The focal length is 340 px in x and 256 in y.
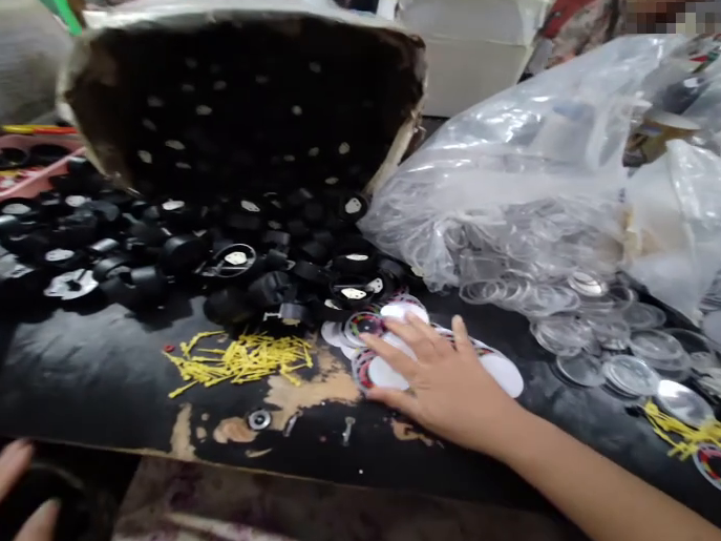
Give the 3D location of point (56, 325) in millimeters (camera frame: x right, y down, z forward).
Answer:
(-313, 75, 358)

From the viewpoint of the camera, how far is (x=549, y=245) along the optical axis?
0.45m

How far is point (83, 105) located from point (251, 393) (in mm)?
438

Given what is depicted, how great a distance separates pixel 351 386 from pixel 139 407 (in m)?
0.18

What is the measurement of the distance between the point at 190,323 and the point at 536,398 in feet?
1.21

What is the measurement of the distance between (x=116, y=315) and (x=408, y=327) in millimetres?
311

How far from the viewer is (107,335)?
0.36m

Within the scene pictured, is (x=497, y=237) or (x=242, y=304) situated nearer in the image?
(x=242, y=304)

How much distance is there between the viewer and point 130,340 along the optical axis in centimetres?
35.7

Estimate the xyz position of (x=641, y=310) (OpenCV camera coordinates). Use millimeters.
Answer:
(353, 64, 451)

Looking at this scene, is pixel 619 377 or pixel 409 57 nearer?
pixel 409 57

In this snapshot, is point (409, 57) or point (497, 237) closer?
point (409, 57)

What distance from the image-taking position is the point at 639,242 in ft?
1.40

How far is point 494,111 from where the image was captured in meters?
0.31

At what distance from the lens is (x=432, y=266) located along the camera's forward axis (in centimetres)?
39.2

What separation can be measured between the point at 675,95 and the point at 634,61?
1.09 metres

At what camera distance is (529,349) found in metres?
0.42

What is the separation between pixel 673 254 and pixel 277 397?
452 millimetres

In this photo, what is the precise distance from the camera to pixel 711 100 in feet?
2.60

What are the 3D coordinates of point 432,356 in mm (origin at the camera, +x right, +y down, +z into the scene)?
(69, 108, 350)

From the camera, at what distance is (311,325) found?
381 mm
